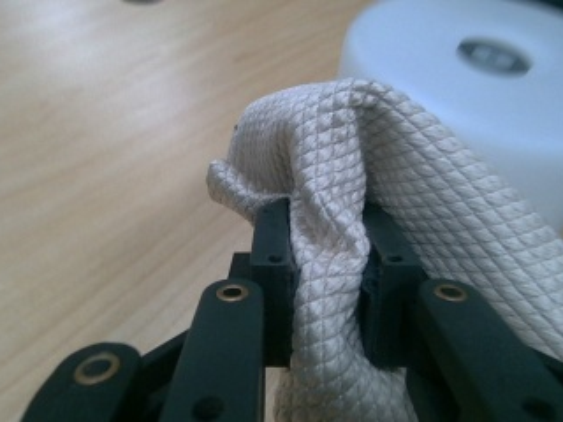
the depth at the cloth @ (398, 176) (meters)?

0.09 meters

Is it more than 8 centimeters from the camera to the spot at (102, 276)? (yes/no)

yes

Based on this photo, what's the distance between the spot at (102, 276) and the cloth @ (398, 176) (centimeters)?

15 centimeters

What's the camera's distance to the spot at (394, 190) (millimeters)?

92 millimeters

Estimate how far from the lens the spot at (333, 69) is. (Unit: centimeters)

32 centimeters

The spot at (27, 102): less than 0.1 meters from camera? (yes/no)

no

